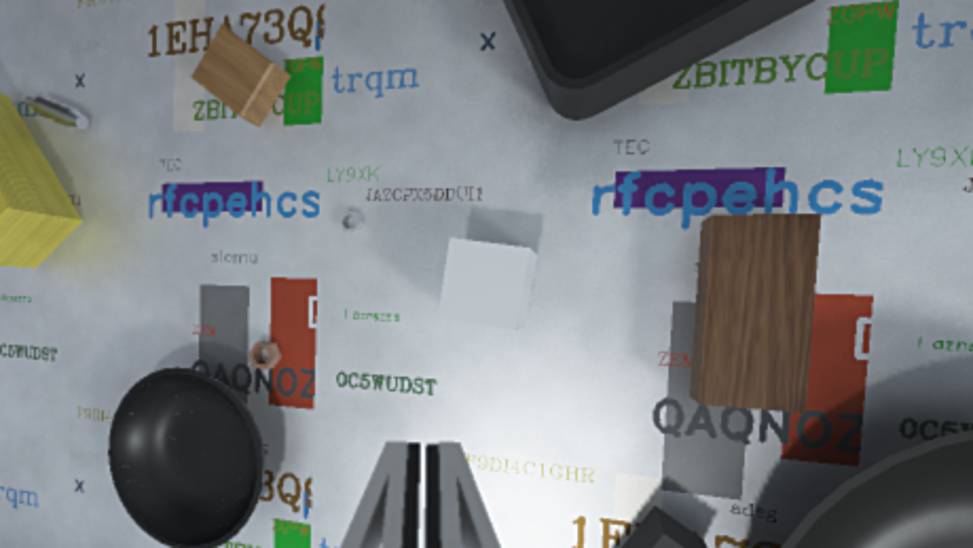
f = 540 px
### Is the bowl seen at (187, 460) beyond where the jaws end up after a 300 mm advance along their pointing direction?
no

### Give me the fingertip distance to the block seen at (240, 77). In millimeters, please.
~229 mm

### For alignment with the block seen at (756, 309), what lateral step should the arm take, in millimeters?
119 mm to the right

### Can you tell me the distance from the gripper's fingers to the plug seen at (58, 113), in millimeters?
~313 mm

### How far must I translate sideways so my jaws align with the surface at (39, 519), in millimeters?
234 mm to the left

